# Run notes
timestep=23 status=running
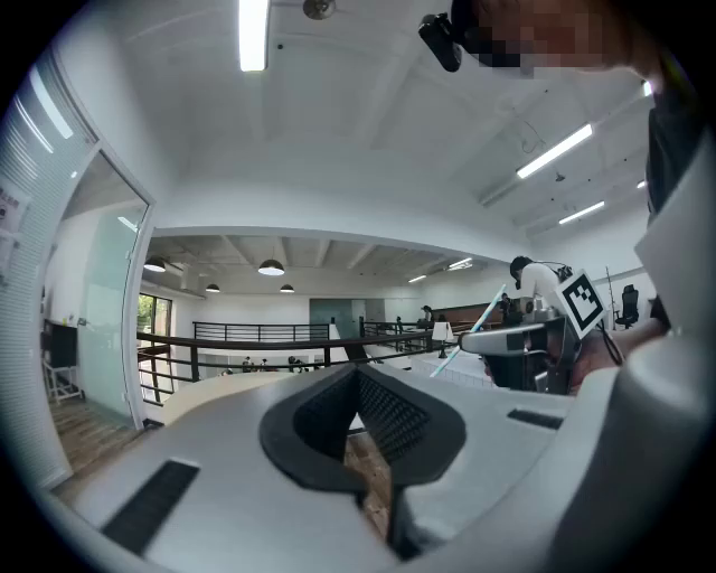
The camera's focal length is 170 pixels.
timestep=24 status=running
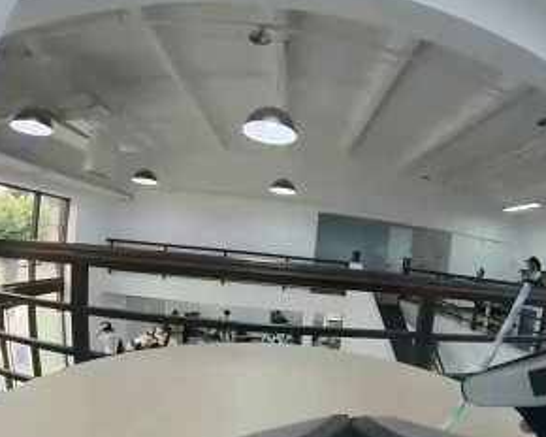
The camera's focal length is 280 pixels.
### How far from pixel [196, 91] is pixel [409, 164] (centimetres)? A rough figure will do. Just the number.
452

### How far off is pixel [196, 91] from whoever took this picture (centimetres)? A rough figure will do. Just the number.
463

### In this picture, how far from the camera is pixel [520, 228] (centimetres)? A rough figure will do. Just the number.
584

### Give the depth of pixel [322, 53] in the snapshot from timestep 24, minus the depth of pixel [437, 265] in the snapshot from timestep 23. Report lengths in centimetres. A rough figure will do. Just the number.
-328

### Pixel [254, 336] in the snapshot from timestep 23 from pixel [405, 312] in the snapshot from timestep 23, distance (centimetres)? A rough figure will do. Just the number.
697

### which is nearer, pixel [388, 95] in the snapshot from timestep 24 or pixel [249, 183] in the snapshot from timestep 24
pixel [388, 95] in the snapshot from timestep 24

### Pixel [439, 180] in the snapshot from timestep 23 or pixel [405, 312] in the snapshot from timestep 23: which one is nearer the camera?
pixel [439, 180] in the snapshot from timestep 23

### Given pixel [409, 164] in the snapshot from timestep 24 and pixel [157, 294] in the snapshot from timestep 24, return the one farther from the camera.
pixel [157, 294] in the snapshot from timestep 24

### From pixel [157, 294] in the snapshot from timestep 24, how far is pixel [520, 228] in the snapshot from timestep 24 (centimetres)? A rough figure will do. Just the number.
971

